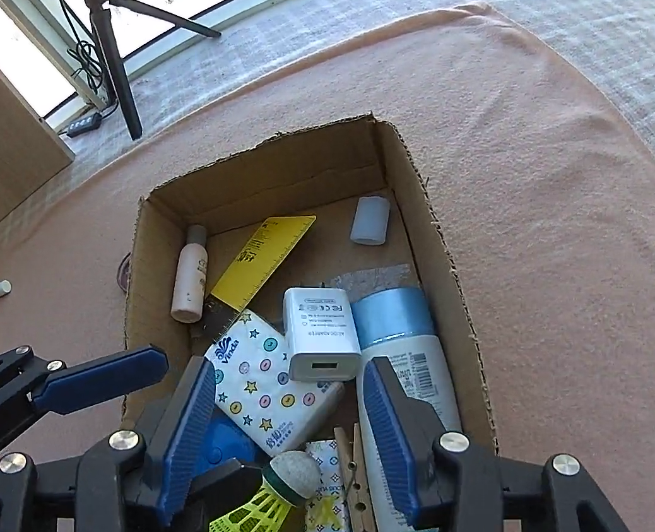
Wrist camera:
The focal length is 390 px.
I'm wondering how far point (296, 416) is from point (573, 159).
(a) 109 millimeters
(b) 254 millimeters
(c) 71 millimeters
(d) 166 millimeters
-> b
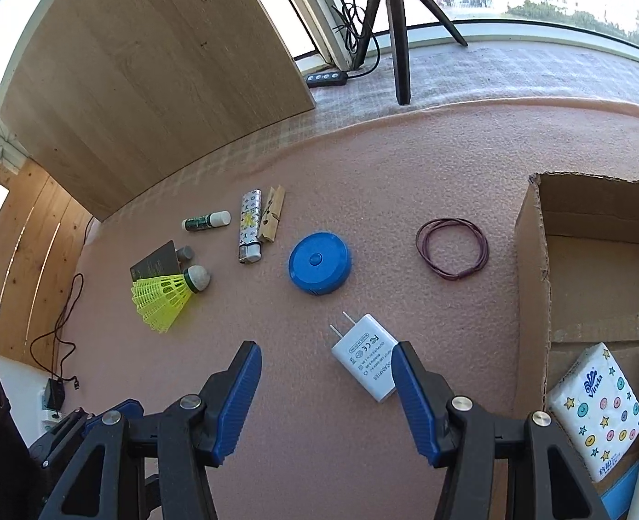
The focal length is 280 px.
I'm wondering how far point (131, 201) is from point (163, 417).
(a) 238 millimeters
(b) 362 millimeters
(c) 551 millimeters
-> c
